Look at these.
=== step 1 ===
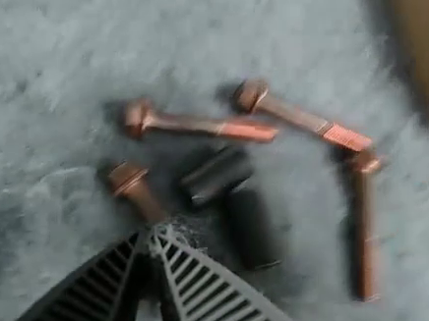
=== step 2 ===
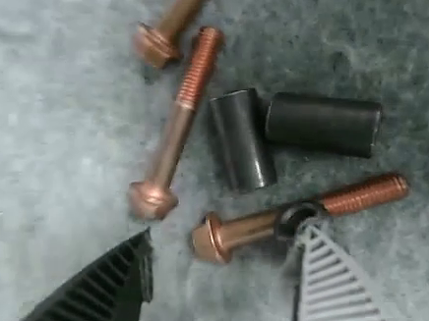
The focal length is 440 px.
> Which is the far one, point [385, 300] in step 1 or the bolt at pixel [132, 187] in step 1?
point [385, 300] in step 1
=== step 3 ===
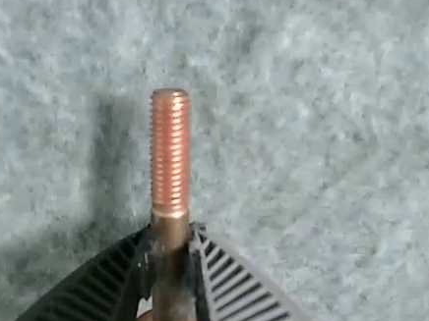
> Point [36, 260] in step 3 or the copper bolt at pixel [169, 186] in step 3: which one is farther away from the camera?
point [36, 260] in step 3
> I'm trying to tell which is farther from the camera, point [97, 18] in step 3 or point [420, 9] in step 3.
point [420, 9] in step 3
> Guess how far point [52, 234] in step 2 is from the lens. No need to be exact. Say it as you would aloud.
two hundred one millimetres
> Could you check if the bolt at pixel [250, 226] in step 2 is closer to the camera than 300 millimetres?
yep
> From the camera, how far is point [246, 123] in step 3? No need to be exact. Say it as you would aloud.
one hundred thirty-six millimetres
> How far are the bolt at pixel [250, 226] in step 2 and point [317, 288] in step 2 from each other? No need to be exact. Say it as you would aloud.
sixty-one millimetres
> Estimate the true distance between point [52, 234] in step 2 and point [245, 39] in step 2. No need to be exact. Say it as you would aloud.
one hundred twenty-two millimetres
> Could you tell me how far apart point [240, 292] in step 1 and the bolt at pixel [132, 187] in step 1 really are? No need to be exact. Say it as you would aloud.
eighty-eight millimetres
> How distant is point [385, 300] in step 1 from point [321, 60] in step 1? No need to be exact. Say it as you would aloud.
one hundred twenty-six millimetres
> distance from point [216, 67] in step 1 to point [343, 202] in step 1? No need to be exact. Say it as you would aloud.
ninety-two millimetres
